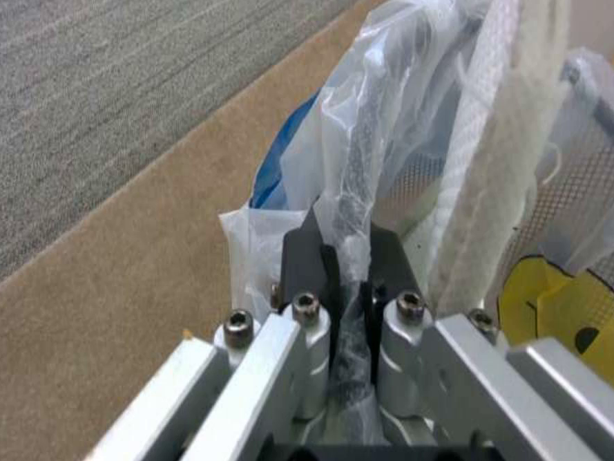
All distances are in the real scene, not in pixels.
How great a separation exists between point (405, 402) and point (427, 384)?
10mm

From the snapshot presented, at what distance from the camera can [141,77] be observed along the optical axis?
60.1 cm

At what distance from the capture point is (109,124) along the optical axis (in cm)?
54.6

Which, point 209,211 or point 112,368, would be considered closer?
point 112,368

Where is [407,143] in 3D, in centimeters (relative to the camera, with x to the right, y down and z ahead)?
(4.5, -2.9, 15.2)

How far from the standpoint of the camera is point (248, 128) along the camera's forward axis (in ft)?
2.059

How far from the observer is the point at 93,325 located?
0.425 meters

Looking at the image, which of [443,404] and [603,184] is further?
[603,184]

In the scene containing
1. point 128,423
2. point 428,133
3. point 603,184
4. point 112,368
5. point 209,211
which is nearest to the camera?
point 128,423

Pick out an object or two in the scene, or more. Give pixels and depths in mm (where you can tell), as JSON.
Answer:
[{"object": "clear liner bag", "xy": [375, 129]}, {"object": "yellow wrapper", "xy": [561, 316], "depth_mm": 205}]

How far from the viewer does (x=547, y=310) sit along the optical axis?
0.693 ft

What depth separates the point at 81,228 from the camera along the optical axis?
0.468 metres

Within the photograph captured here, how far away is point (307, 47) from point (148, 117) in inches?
14.99

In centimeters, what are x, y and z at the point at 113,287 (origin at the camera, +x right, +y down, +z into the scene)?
(-26.1, 5.8, 45.0)

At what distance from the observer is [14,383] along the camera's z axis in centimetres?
37.8

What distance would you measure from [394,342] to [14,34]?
0.743 m

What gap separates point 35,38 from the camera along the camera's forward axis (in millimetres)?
564

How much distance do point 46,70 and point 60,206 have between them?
0.205 m
